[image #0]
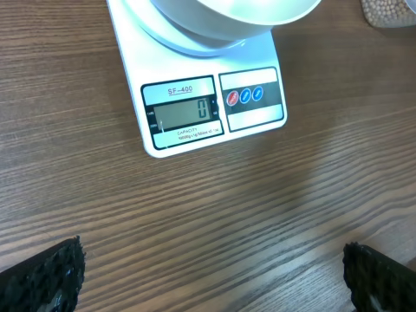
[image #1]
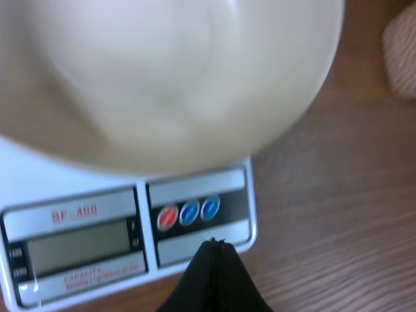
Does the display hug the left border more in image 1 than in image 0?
Yes
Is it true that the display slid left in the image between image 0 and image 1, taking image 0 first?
Yes
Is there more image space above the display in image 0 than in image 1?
No
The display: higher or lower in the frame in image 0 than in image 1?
Higher
